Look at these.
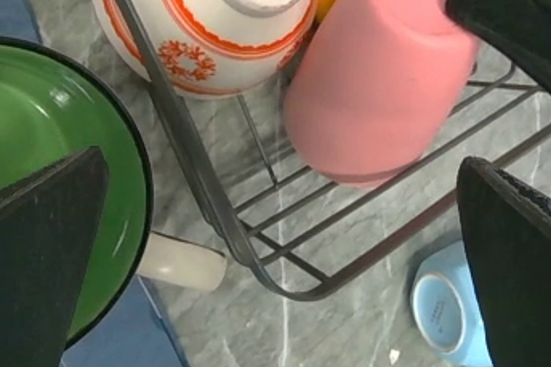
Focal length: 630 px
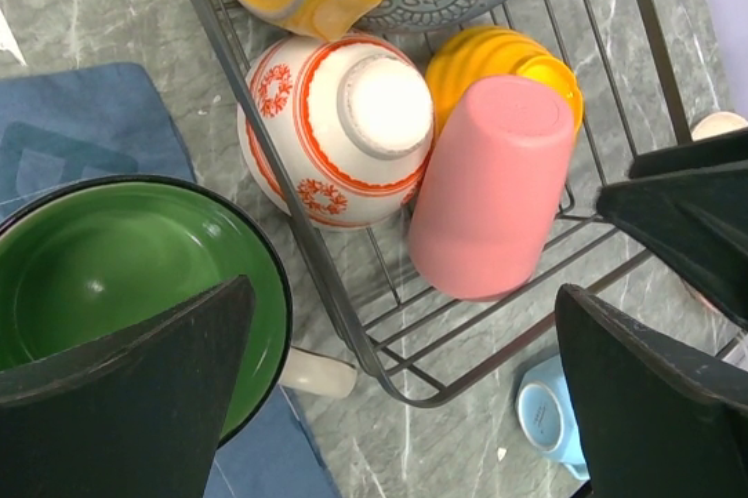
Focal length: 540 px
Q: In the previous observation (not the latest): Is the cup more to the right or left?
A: right
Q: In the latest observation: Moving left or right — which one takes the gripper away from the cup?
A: left
